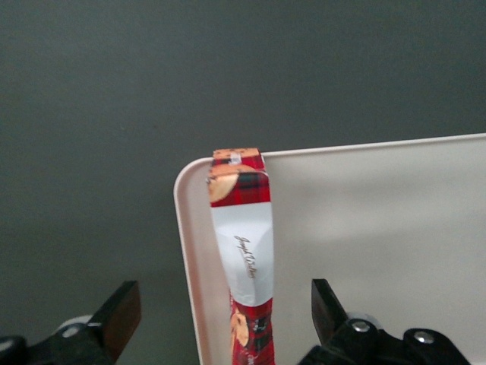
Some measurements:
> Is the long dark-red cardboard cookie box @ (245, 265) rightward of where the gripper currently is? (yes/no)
Yes.
